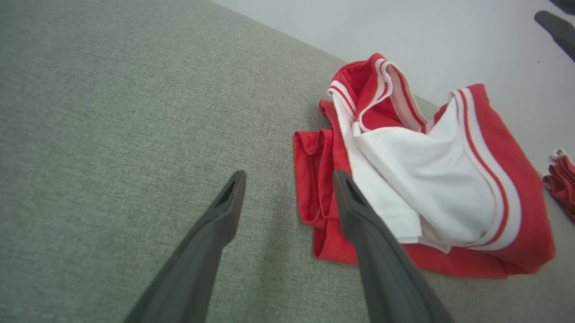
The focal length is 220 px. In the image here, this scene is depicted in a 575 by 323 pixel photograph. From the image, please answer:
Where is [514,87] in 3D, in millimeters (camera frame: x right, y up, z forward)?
(639, 246, 557)

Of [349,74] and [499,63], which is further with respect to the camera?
[499,63]

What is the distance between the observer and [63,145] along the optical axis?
0.377 feet

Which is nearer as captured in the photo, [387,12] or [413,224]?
[413,224]

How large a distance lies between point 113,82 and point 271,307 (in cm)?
17.9

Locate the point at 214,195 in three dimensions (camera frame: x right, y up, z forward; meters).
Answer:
(-0.043, -0.012, 0.132)

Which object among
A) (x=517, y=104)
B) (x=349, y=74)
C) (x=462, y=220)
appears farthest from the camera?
(x=517, y=104)

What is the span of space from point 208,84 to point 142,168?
0.091 metres

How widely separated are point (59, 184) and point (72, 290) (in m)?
0.054

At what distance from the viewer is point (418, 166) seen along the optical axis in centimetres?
14.1

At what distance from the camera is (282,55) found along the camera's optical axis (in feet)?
0.854

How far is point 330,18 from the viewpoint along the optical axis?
1.554 ft

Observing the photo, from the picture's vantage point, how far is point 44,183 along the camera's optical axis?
0.104 meters

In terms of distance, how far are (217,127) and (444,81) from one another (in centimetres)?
66.7

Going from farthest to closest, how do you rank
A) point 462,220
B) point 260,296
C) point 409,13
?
point 409,13 > point 462,220 > point 260,296

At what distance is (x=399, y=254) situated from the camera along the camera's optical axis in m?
0.066

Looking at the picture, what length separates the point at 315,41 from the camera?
50.8 cm

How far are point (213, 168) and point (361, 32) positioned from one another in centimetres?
53.3

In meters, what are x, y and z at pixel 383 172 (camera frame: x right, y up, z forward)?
(0.065, 0.001, 0.142)

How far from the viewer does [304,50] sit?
308 mm

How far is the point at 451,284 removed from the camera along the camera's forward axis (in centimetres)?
16.2

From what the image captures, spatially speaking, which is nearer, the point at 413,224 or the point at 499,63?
the point at 413,224

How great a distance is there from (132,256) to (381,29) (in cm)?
61.6
